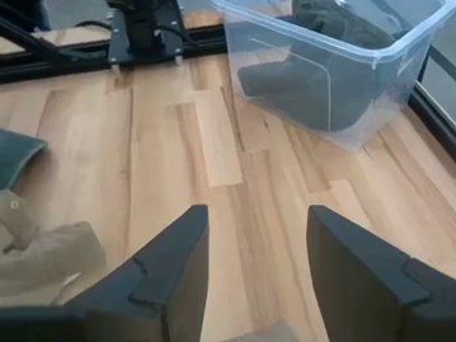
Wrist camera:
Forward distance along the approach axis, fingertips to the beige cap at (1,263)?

Around 206 millimeters to go.

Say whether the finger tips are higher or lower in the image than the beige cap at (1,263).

The finger tips are higher in the image.

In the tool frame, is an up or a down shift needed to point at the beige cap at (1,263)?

The gripper should go down.

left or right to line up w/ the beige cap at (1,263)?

Left, I think.

